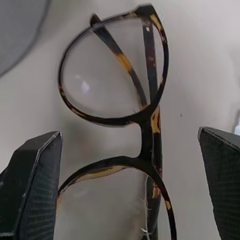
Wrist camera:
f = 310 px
From the viewpoint of this photo, point column 127, row 159 is 13.6 cm away.
Between point column 108, row 7 and point column 210, row 142, the one that lies farther from the camera is point column 108, row 7.
The depth at point column 226, row 218 is 8.2 cm.
From the camera's viewpoint, the closer of point column 87, row 127 and point column 234, row 97 is point column 87, row 127.
